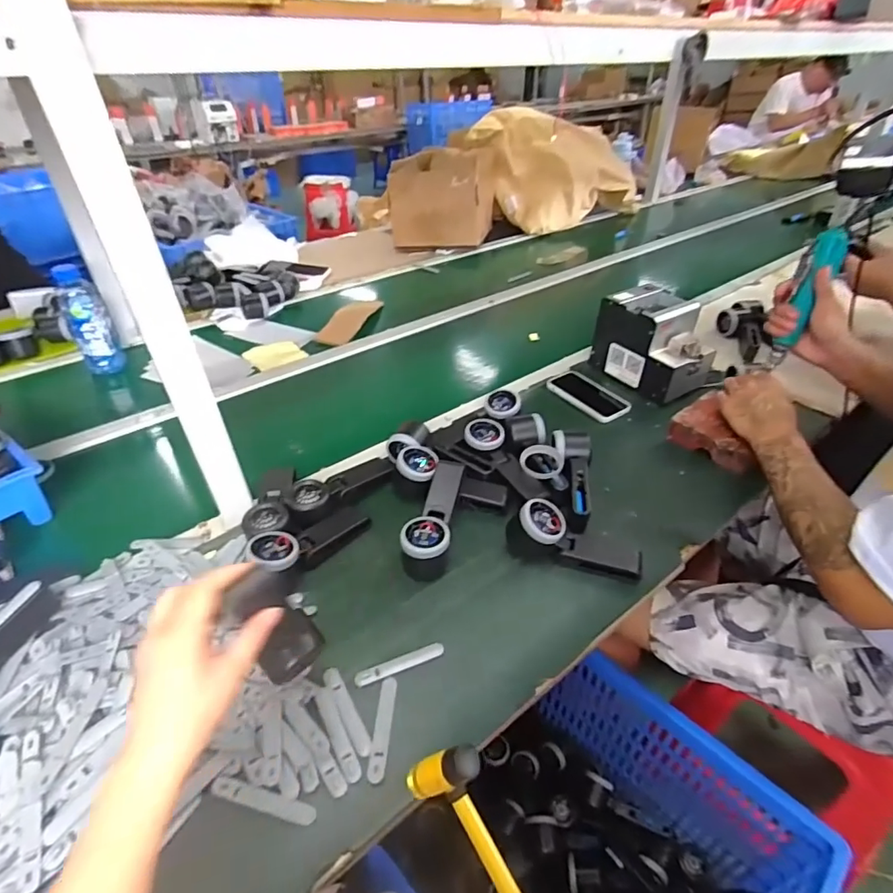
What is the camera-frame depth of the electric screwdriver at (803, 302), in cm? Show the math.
Opposite edges: (849, 233), (770, 362)
Actual size across the line of sight: about 22.0 cm
Size in the image = sqrt((849 - 770)^2 + (362 - 233)^2) = 151 px
Focal length: about 510 px
Depth = focal length * actual size / size in the image = 510 * 22.0 / 151 = 74.3 cm
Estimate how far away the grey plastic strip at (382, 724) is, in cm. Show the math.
Opposite edges: (390, 678), (374, 785)
Actual size across the line of sight: about 10.3 cm
Size in the image = sqrt((390 - 374)^2 + (785 - 678)^2) = 108 px
Depth = focal length * actual size / size in the image = 510 * 10.3 / 108 = 48.6 cm
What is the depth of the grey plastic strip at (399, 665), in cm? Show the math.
Opposite edges: (354, 682), (444, 648)
Actual size across the line of sight: about 10.0 cm
Size in the image = sqrt((444 - 354)^2 + (682 - 648)^2) = 96 px
Depth = focal length * actual size / size in the image = 510 * 10.0 / 96 = 53.1 cm
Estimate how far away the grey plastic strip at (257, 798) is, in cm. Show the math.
Opposite edges: (213, 782), (315, 819)
Actual size across the line of sight: about 9.3 cm
Size in the image = sqrt((315 - 213)^2 + (819 - 782)^2) = 109 px
Depth = focal length * actual size / size in the image = 510 * 9.3 / 109 = 43.5 cm
